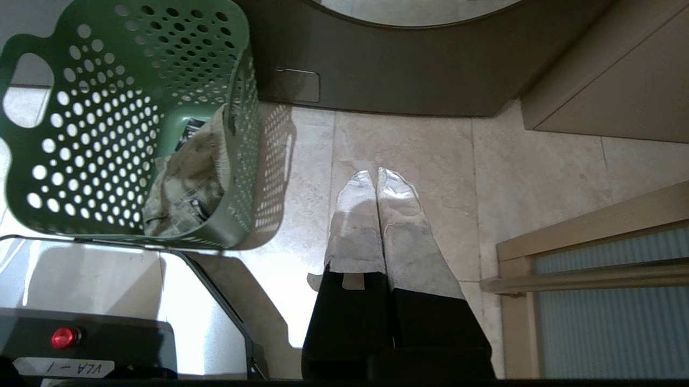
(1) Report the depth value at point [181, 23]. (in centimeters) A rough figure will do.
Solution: 57 cm
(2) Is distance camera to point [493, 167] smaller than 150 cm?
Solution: yes
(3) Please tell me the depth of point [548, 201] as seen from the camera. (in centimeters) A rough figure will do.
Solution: 80 cm
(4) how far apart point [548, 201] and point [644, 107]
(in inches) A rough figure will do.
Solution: 11 in
